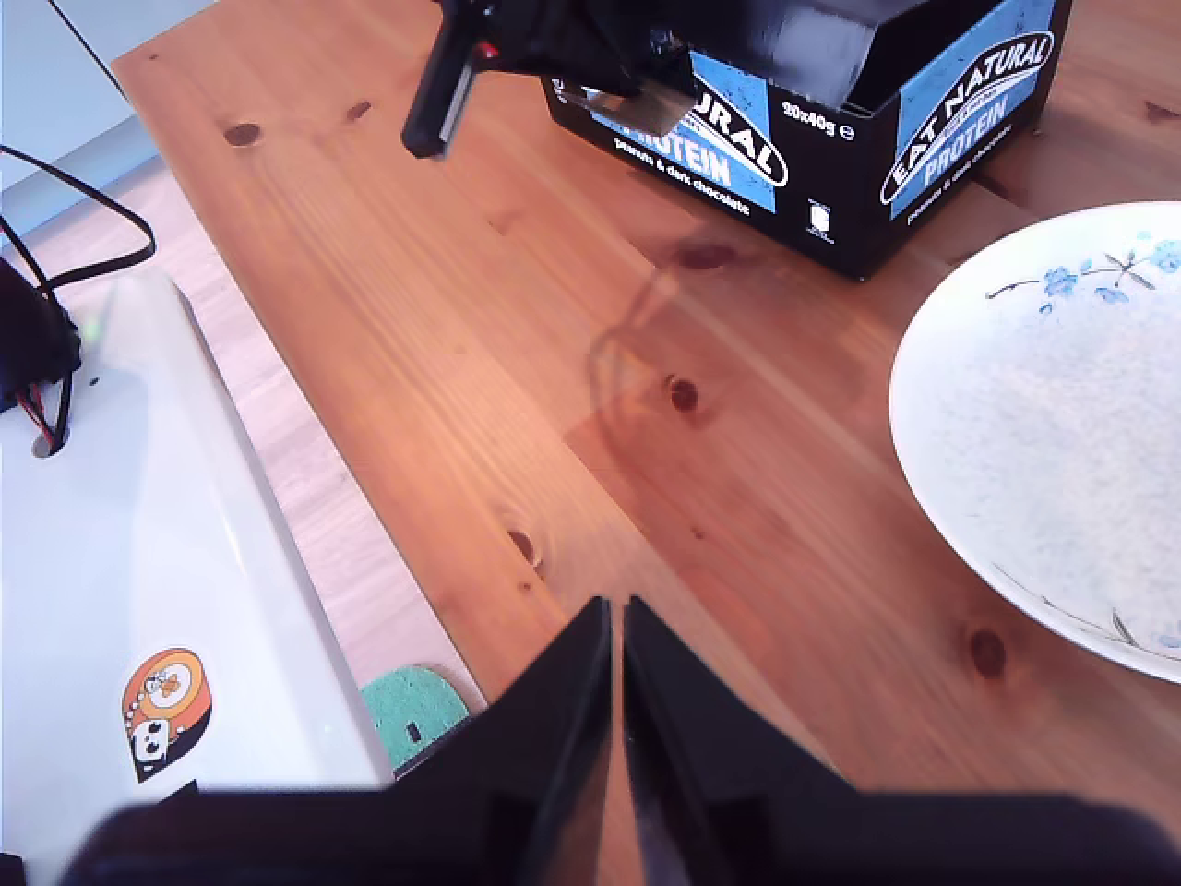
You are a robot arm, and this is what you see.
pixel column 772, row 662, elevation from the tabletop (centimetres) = 0.0
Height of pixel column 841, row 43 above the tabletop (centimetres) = 9.8
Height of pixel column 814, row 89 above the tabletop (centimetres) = 9.4
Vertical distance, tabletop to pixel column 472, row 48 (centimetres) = 13.1
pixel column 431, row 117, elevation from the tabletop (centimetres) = 12.4
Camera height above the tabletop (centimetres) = 29.9
